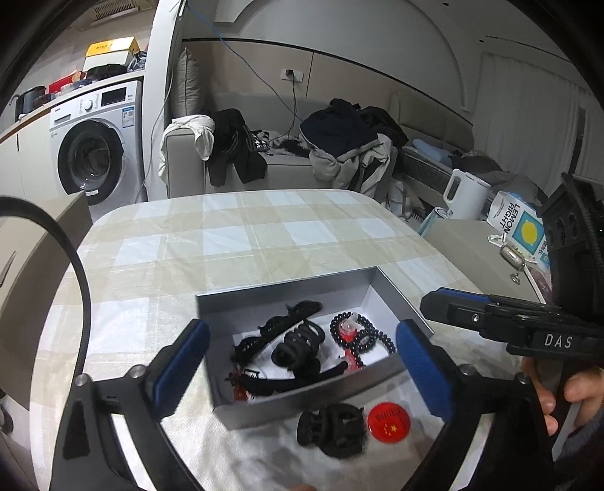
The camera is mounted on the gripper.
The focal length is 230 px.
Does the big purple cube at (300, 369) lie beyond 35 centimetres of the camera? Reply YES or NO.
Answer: big purple cube not visible
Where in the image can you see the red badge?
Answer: (389, 421)
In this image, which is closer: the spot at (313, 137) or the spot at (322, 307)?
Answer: the spot at (322, 307)
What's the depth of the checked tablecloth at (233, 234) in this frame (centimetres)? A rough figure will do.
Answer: approximately 37 centimetres
